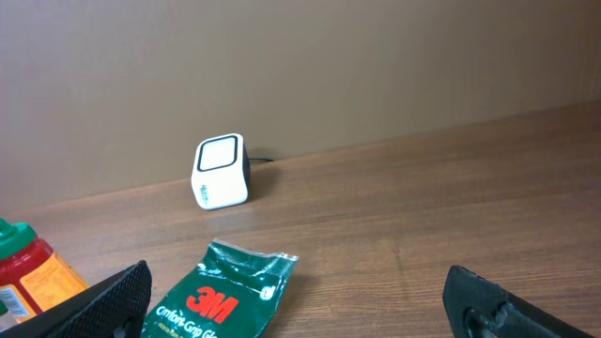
Taken left-right from the claw, the teal packet located at column 220, row 304 is located 80mm left.
The teal packet located at column 220, row 304 lies at roughly 308mm from the camera.
Relative to where the jaws point in the wrist view, the teal packet located at column 220, row 304 is 183mm down.
